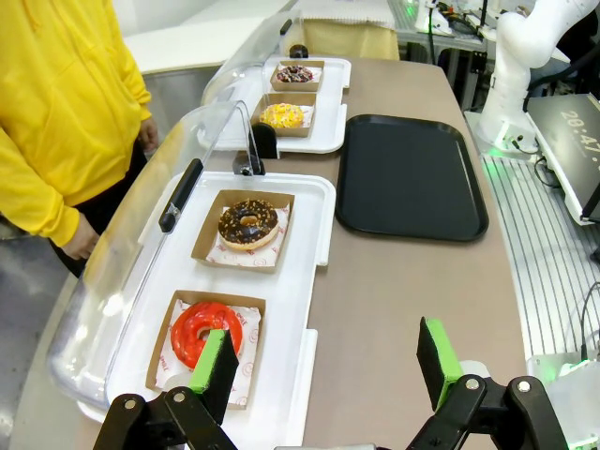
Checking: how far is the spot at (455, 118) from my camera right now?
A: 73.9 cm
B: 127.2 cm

A

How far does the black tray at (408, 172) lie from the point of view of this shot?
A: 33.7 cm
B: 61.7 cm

B

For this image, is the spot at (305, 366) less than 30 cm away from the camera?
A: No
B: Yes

A

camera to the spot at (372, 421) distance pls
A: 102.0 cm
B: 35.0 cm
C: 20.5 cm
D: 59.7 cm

B

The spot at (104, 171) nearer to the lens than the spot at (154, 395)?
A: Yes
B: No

B

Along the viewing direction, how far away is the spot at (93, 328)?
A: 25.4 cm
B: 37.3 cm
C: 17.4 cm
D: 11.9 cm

A

